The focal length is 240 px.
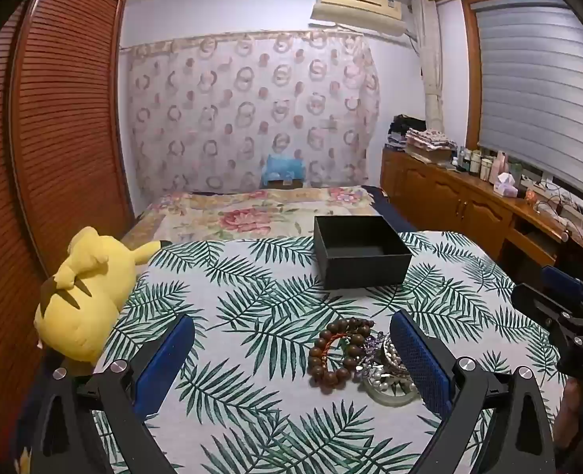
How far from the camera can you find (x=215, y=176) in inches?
81.50

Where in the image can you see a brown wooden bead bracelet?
(335, 354)

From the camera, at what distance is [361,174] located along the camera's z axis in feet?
7.303

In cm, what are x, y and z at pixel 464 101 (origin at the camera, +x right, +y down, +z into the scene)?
(143.0, -114.7, 140.4)

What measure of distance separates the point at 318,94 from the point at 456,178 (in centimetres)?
133.3

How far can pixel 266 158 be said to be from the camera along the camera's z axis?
2.089 meters

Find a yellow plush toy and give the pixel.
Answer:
(84, 293)

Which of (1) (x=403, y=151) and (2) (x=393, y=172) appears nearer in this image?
(1) (x=403, y=151)

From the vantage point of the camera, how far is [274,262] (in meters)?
0.399

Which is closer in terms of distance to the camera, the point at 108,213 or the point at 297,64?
the point at 108,213

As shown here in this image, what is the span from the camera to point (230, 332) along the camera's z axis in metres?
0.271

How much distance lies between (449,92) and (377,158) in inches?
39.96

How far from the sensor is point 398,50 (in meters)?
1.681

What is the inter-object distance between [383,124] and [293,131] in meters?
0.882

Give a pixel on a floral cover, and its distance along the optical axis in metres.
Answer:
[254, 210], 1.313 metres

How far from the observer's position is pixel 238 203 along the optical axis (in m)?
1.402

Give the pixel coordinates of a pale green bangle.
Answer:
(391,399)

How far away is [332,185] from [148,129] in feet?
5.873

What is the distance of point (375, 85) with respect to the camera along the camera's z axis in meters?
1.852

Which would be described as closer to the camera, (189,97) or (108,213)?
(108,213)

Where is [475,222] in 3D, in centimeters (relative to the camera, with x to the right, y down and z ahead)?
(109.9, -9.6, 115.7)
